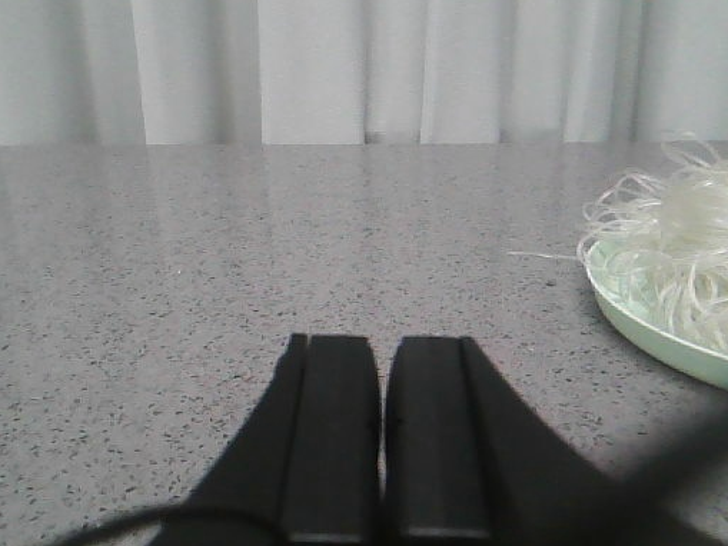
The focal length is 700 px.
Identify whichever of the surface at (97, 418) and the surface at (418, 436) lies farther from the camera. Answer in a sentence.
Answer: The surface at (97, 418), it's more distant.
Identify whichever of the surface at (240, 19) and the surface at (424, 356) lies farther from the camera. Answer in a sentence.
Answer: The surface at (240, 19), it's more distant.
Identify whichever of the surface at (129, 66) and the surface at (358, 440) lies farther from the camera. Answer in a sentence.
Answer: The surface at (129, 66), it's more distant.
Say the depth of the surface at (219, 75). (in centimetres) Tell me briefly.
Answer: 70.8 cm or so.
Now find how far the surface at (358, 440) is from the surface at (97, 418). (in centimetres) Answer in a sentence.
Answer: It comes to 22.5 cm.
